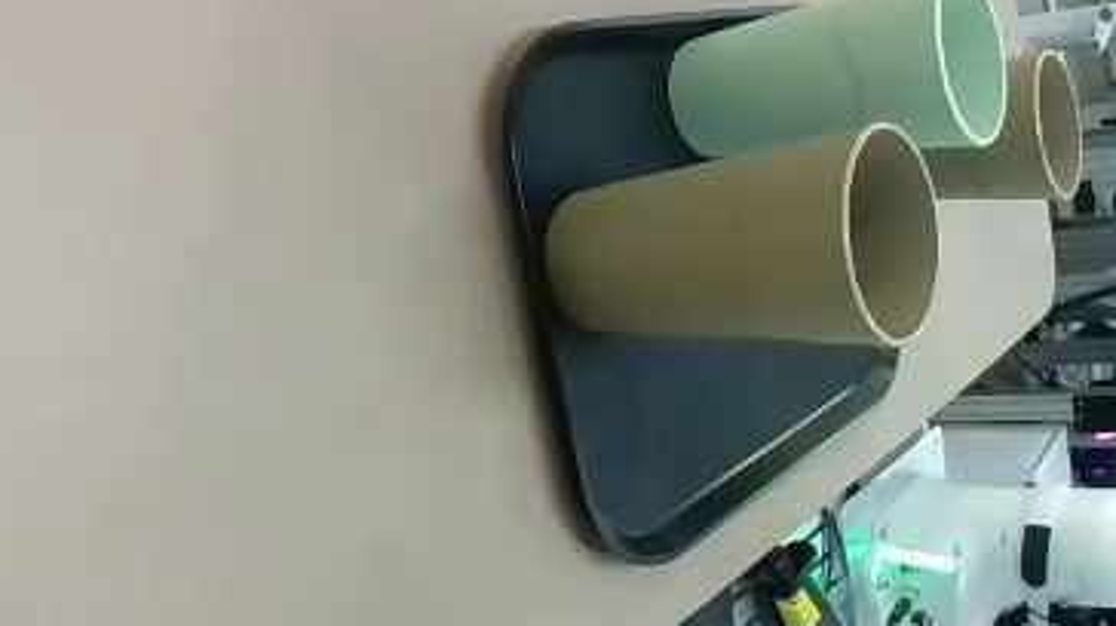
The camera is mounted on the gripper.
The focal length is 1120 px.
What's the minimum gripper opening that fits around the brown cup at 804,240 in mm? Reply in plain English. Approximately 70 millimeters.
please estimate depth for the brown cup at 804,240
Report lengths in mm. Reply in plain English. The brown cup at 804,240 sits about 399 millimeters away.
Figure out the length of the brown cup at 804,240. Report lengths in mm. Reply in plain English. I'd say 170 millimeters.
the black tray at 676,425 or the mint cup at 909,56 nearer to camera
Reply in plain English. The mint cup is nearer the lens.
